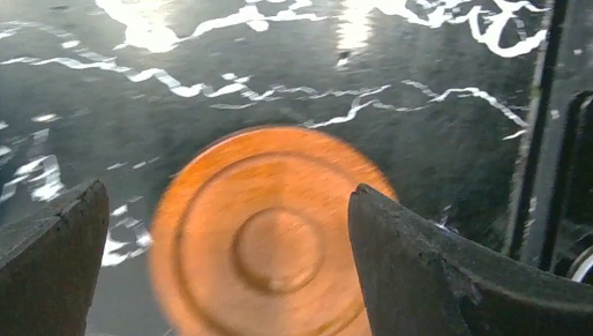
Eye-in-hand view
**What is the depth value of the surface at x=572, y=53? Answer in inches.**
I'd estimate 10.1 in.

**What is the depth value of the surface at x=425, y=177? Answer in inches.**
I'd estimate 10.1 in.

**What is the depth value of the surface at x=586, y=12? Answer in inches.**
I'd estimate 10.0 in.

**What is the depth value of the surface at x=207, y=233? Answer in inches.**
I'd estimate 8.5 in.

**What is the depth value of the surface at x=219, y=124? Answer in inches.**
I'd estimate 9.3 in.

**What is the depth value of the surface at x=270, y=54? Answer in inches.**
I'd estimate 9.2 in.

